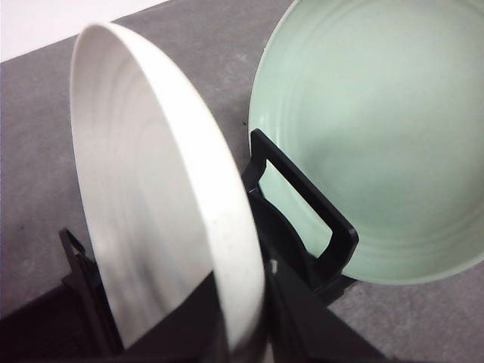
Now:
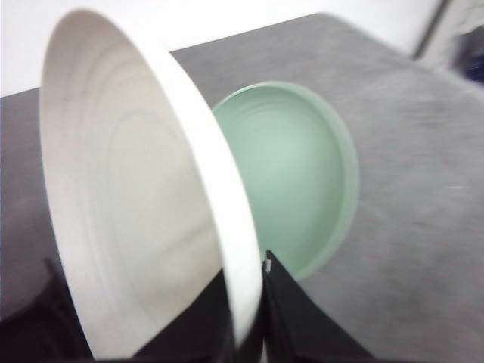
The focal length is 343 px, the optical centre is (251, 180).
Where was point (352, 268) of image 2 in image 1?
out of view
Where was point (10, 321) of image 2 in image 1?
[36, 306]
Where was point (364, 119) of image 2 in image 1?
out of view
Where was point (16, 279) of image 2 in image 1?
[51, 252]
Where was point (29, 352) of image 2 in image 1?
[55, 349]
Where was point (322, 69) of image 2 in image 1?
out of view
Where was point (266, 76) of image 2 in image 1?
out of view
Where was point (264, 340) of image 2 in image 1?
on the gripper
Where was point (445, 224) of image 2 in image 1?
out of view
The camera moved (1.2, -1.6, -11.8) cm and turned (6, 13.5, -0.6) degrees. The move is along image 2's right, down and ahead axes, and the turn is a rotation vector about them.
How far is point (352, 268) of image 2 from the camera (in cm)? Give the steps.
In image 1: out of view, so can't triangulate
Depth by eye ≈ 40.6 cm
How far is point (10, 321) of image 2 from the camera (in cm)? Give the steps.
In image 1: (36, 306)
Lens distortion: small
Corrected for the turn = (36, 306) rotated by (-6, -13.5, 0.6) degrees = (-118, 379)
Parallax in x = -118 - 10 = -128 px
Pixels from centre = -118 - 251 = -369 px
Depth = (focal length × move right - pixels from centre × move ahead) / parallax = (343 × 1.2 - (-369) × (-11.8)) / (-128) = (411.6 - 4354.2) / (-128) = -3942.6 / (-128) = 30.8 cm
